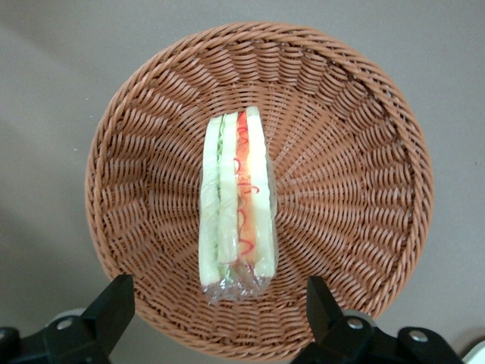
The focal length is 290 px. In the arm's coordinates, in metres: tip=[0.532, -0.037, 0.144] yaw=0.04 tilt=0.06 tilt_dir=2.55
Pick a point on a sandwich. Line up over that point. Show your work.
Sandwich: pixel (236, 204)
Where the gripper would land: (225, 268)
Gap right in the picture ≈ 0.005 m
Gap up in the picture ≈ 0.035 m
Picture right, in the arm's axes = (cos(yaw), sin(yaw)) = (cos(0.04), sin(0.04)) = (0.999, 0.040)
Picture up, in the arm's axes = (-sin(yaw), cos(yaw)) = (-0.040, 0.999)
Move = gap right × picture right + gap up × picture up = 0.005 × (0.999, 0.040) + 0.035 × (-0.040, 0.999) = (0.004, 0.035) m
Goal = tip + move = (0.532, -0.037) + (0.004, 0.035) = (0.536, -0.002) m
Distance to move = √(0.004² + 0.035²) = 0.035 m
Lined up to begin with (within 0.02 m)? 0.035 ≥ 0.02, so no
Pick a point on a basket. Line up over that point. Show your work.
Basket: pixel (356, 190)
Where the gripper would land: (225, 268)
Gap right in the picture ≈ 0.115 m
Gap up in the picture ≈ 0.030 m
Picture right, in the arm's axes = (cos(yaw), sin(yaw)) = (cos(0.04), sin(0.04)) = (0.999, 0.040)
Picture up, in the arm's axes = (-sin(yaw), cos(yaw)) = (-0.040, 0.999)
Move = gap right × picture right + gap up × picture up = 0.115 × (0.999, 0.040) + 0.030 × (-0.040, 0.999) = (0.114, 0.035) m
Goal = tip + move = (0.532, -0.037) + (0.114, 0.035) = (0.646, -0.002) m
Distance to move = √(0.114² + 0.035²) = 0.119 m
Lined up to begin with (within 0.02 m)? 0.119 ≥ 0.02, so no
